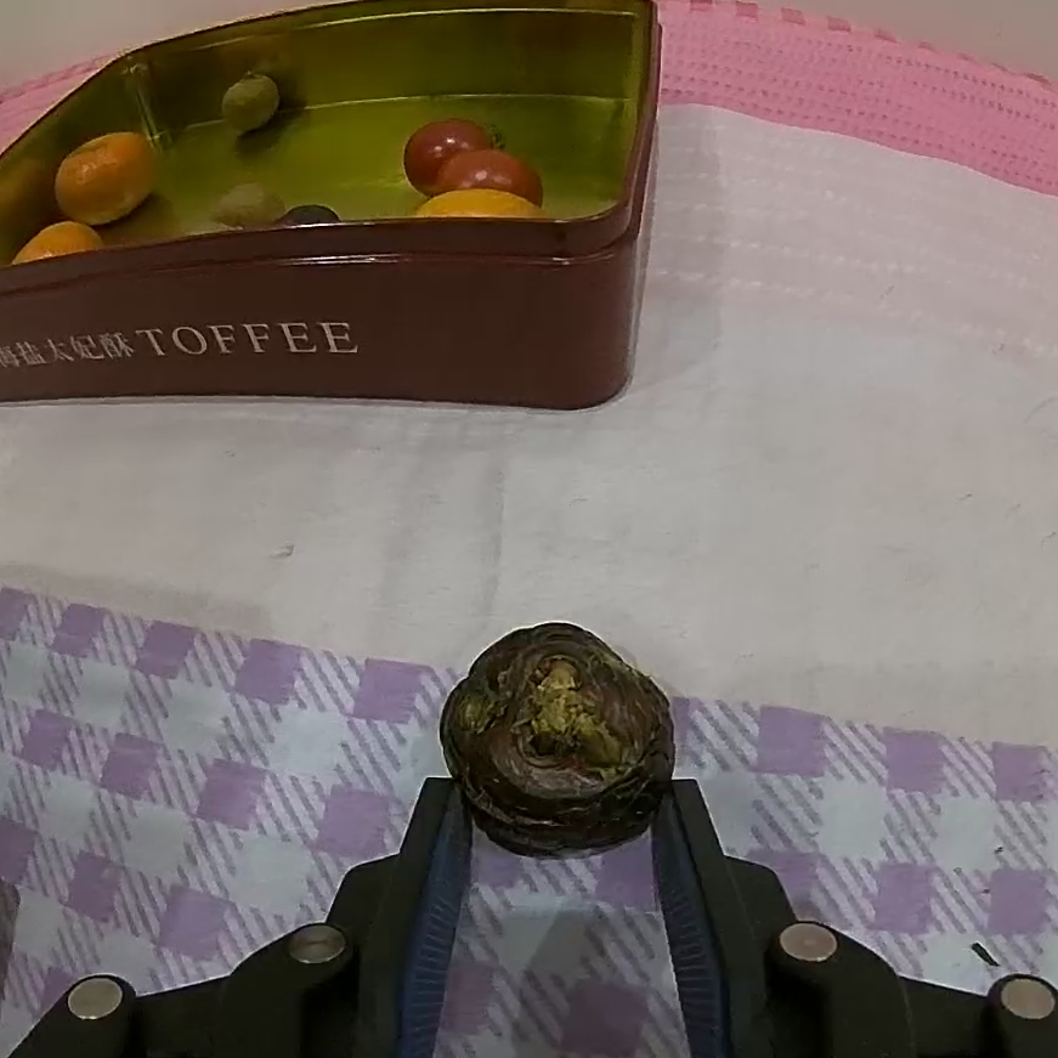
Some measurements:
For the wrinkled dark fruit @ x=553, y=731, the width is 36mm.
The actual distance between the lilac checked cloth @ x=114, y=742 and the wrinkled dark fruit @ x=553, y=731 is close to 96mm.
